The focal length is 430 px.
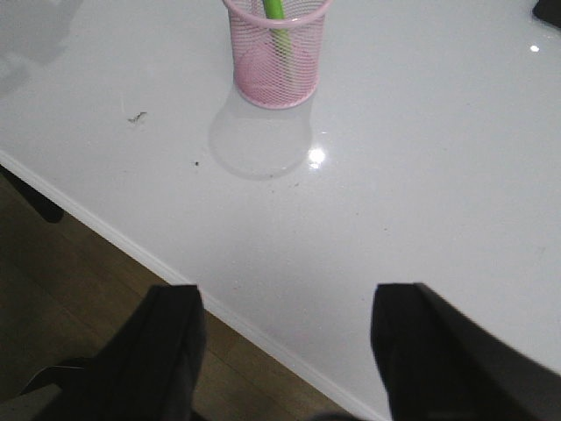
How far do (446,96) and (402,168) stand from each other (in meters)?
0.094

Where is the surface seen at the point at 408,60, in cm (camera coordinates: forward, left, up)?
(43.0, -13.0, 13.8)

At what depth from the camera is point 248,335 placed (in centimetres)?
30.6

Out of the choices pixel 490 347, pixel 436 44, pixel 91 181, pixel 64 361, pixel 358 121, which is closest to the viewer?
pixel 490 347

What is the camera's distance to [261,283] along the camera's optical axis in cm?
32.4

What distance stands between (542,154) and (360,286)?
20.7 centimetres

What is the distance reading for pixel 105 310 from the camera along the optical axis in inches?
42.59

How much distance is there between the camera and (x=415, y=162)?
37.6 centimetres

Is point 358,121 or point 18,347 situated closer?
point 358,121

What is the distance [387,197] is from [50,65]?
13.40 inches

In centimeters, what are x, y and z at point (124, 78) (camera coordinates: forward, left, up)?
(41.3, 14.6, 11.6)

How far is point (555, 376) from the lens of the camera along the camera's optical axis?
0.242 feet

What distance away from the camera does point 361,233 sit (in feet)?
1.129

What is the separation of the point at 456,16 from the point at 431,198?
8.86 inches

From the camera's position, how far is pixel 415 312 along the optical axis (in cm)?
9.9

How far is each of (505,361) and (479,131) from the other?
1.171ft

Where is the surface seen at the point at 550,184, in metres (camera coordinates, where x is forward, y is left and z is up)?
(0.368, -0.230, 0.013)

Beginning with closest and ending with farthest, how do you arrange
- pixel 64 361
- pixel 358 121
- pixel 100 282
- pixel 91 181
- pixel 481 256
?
pixel 481 256, pixel 91 181, pixel 358 121, pixel 64 361, pixel 100 282

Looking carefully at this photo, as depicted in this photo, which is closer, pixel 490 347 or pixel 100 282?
pixel 490 347

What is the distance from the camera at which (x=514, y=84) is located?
41.7 centimetres

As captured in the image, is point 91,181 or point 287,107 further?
point 287,107

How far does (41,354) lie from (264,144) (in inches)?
37.26

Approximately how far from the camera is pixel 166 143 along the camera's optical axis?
0.380m
